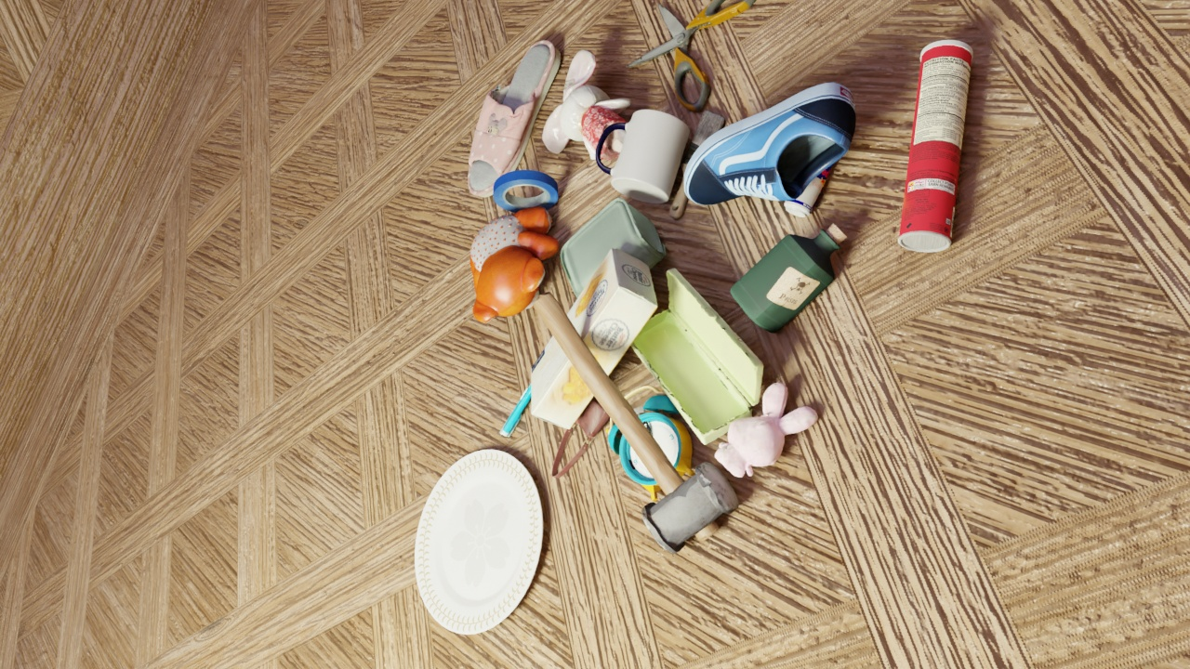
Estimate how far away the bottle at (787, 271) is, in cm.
93.0
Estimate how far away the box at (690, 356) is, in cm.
98.0
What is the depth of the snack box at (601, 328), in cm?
104.7
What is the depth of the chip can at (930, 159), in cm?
87.5
